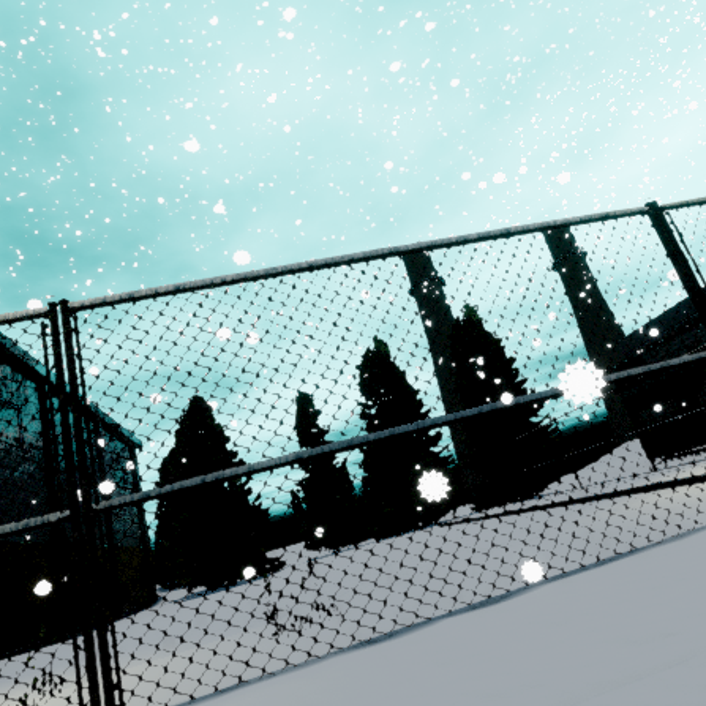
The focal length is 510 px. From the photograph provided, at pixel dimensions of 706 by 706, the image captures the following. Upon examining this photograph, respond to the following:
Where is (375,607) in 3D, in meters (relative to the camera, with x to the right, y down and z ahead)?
(0.23, 2.49, 4.80)

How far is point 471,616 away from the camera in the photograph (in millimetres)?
3254

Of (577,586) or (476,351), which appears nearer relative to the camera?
(577,586)

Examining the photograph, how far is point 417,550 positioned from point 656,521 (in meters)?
9.31

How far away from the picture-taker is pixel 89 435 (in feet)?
12.1

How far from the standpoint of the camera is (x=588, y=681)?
1.75 metres

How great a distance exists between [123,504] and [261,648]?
6.26ft

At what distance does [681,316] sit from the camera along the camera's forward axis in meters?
68.7

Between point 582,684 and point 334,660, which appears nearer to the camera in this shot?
point 582,684

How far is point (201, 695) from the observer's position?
330 centimetres

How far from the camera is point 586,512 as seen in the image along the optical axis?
33.6 feet

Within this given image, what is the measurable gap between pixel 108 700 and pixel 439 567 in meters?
5.88

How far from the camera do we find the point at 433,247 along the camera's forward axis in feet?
15.2

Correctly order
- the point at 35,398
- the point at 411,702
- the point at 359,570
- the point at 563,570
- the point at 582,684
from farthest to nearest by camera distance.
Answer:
the point at 35,398, the point at 359,570, the point at 563,570, the point at 411,702, the point at 582,684

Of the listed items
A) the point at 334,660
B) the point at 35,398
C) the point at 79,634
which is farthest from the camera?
the point at 35,398

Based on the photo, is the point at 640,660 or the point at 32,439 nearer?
the point at 640,660

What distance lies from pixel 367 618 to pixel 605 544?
92.8 inches

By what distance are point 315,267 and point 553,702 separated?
350cm

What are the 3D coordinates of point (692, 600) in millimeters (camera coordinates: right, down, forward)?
(1618, 1181, 2305)

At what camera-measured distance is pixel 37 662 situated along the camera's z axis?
1306cm

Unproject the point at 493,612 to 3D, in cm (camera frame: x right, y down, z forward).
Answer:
(93, 171, 322)

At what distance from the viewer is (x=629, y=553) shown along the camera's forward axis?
379 cm

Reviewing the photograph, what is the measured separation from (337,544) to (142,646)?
80.0ft
